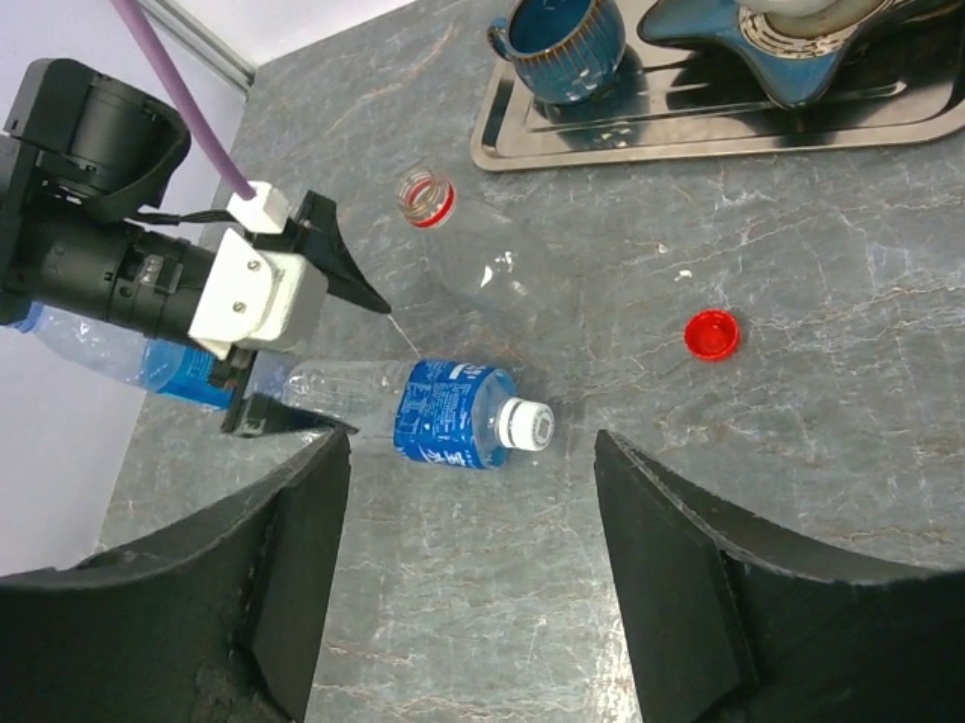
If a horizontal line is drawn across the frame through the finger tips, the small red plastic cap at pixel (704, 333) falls above it.
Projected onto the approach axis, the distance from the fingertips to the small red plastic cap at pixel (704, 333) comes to 0.159m.
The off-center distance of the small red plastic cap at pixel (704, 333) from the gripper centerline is 0.137m to the right.
